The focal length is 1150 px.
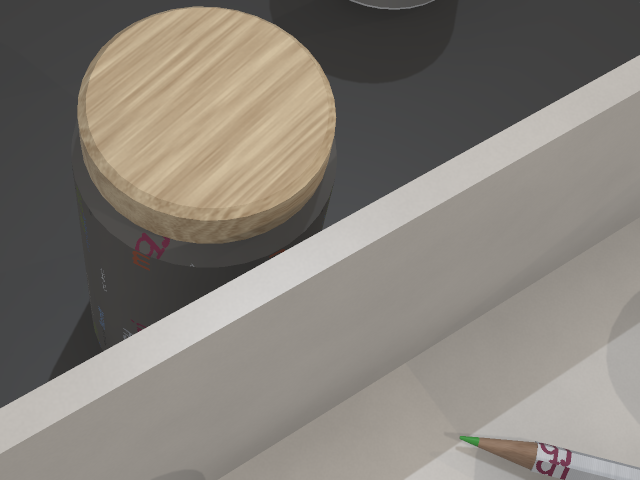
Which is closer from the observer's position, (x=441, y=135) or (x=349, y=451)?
(x=349, y=451)

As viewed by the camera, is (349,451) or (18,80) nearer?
(349,451)

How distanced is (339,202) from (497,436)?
0.314ft

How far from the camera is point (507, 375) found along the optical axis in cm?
36.9

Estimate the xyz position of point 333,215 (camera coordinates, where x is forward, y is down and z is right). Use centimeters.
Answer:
(39.3, -0.8, 0.5)

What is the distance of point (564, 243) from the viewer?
1.199 ft

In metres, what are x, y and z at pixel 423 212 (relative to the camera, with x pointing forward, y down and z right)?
(0.257, -0.006, 0.023)

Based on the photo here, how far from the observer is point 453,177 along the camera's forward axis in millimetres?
262

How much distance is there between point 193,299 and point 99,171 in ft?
0.144

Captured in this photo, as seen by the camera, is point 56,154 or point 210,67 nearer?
point 210,67

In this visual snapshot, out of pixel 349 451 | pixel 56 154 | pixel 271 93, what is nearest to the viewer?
pixel 271 93

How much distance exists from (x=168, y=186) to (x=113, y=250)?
31mm

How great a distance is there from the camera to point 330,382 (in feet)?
1.079

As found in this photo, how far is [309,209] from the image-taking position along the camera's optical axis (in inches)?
10.94

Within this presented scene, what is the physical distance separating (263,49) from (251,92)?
1.3cm

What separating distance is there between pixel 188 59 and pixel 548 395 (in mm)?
168

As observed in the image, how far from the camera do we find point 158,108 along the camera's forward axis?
0.265 m

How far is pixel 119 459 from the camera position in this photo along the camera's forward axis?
26.8 cm

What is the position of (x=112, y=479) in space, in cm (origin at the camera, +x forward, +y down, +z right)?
(27.8, 5.8, -5.0)

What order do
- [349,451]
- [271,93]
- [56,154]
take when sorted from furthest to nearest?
1. [56,154]
2. [349,451]
3. [271,93]

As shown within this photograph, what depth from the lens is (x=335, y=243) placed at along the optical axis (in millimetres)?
250

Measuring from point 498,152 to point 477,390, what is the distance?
0.120m

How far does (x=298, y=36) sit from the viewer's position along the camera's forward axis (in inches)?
16.80
